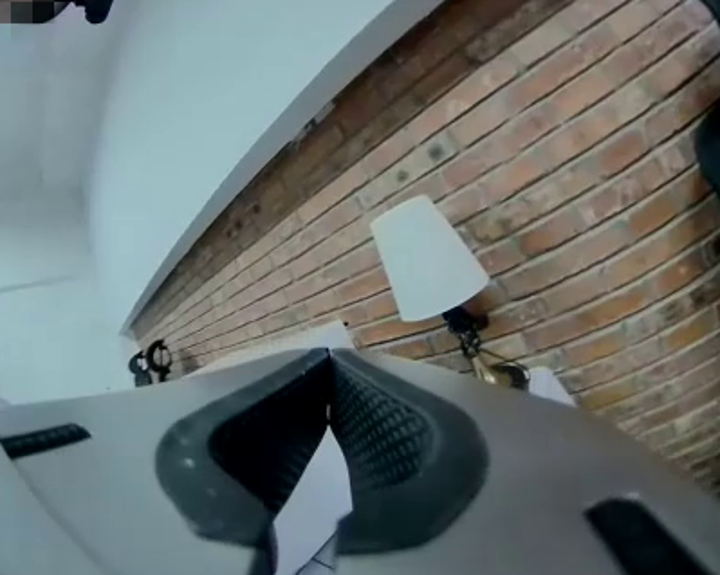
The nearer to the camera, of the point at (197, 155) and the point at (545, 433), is the point at (545, 433).
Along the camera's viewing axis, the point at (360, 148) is 55.1 centimeters out.
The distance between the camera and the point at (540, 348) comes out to 50.2 centimeters.
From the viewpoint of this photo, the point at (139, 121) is 84.2 centimeters away.
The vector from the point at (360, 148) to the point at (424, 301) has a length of 36.8 centimeters.
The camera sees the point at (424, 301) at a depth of 41.0 centimeters.
